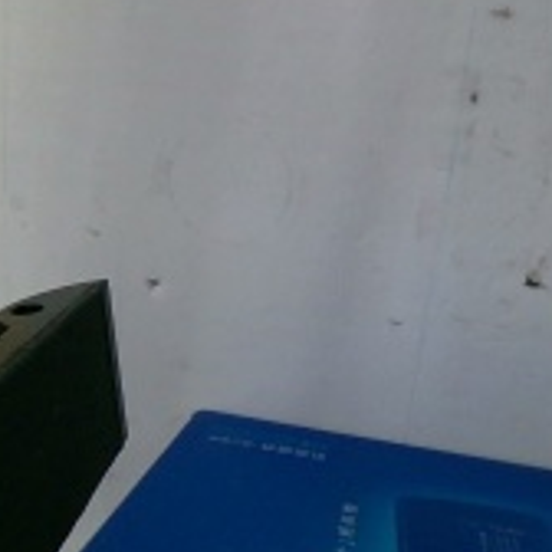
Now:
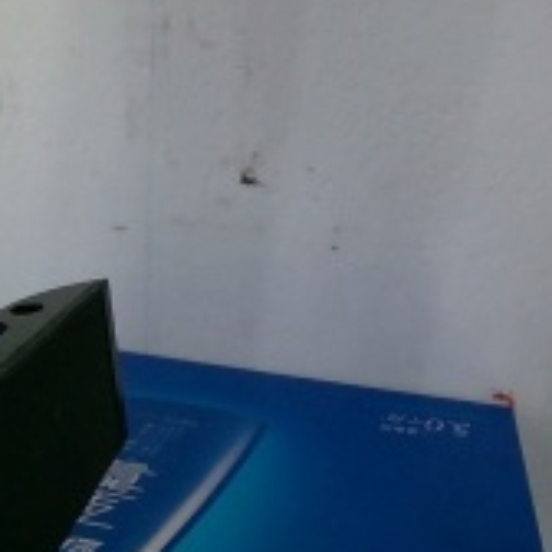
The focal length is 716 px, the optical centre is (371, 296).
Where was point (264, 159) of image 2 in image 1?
[551, 263]
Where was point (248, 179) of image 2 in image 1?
[532, 281]
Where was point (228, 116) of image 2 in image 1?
[521, 222]
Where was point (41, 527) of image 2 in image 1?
on the gripper
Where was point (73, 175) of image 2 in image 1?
[355, 270]
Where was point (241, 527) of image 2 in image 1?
out of view
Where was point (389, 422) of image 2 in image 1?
out of view
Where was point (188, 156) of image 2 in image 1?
[476, 257]
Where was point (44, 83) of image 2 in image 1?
[337, 181]
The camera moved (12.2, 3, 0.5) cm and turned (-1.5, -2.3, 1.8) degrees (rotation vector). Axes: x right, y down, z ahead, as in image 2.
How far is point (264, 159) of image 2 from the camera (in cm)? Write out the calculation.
Match in image 1: (551, 263)
Lens distortion: small
With the camera's turn undone = (551, 263) rotated by (1.5, 2.3, -1.8) degrees = (581, 238)
Disparity in x = 581 − 264 = 317 px
Pixels from centre = 581 − 371 = 210 px
Depth = (focal length × move right − pixels from centre × move ahead) ÷ disparity = (716 × 12.2 − 210 × 0.5) ÷ 317 = (8735.2 − 105) ÷ 317 = 8630.2 ÷ 317 = 27.2 cm
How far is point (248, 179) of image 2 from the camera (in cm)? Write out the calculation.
Match in image 1: (532, 281)
Lens distortion: small
With the camera's turn undone = (532, 281) rotated by (1.5, 2.3, -1.8) degrees = (562, 256)
Disparity in x = 562 − 248 = 314 px
Pixels from centre = 562 − 371 = 191 px
Depth = (focal length × move right − pixels from centre × move ahead) ÷ disparity = (716 × 12.2 − 191 × 0.5) ÷ 314 = (8735.2 − 95.5) ÷ 314 = 8639.7 ÷ 314 = 27.5 cm
